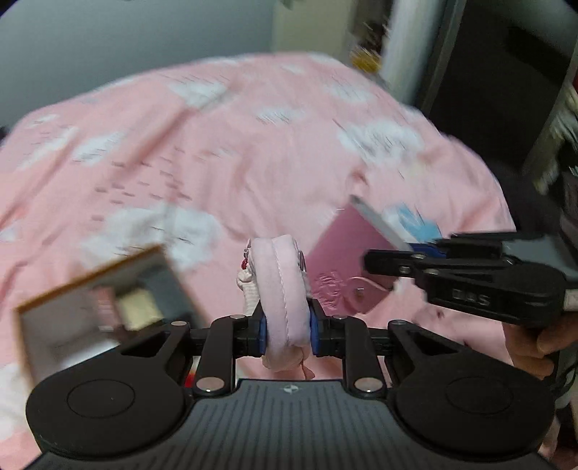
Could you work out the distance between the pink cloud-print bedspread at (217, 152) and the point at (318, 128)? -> 225 millimeters
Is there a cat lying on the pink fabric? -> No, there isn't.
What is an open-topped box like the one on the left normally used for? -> Holding and storing things
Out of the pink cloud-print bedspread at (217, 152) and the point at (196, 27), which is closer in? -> The pink cloud-print bedspread at (217, 152)
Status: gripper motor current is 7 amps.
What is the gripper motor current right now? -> The gripper motor current is 7 amps.
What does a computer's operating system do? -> It manages the computer's hardware and lets other programs run.
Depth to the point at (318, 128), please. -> 532 millimeters
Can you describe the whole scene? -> A black gripper is held over a bed with a pink patterned cover, with a pale pink item at its jaws. An open box with several things inside sits on the left, and another robot arm reaches in from the right near a darker pink item.
